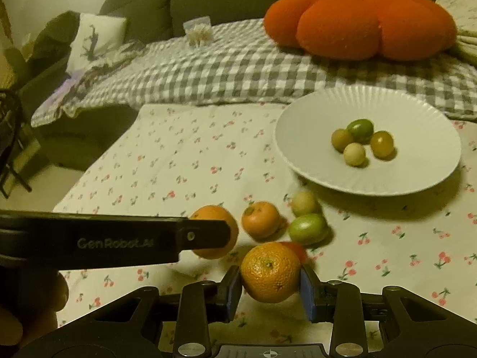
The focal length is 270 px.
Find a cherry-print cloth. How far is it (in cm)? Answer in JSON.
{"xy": [473, 244], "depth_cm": 19.3}
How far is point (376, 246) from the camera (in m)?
0.21
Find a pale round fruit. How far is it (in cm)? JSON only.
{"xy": [353, 155], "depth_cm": 26.9}
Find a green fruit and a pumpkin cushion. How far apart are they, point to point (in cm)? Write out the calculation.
Green fruit: pixel (307, 229), depth ≈ 22.0 cm
Pumpkin cushion: pixel (397, 26), depth ≈ 28.2 cm
Gap across the image ≈ 30.6 cm
Depth gap = 28.2 - 22.0 = 6.2 cm
Total distance = √(gap across the image² + depth gap²) = √(30.6² + 6.2²) = 31.2 cm
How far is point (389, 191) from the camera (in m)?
0.20
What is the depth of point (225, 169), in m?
0.32
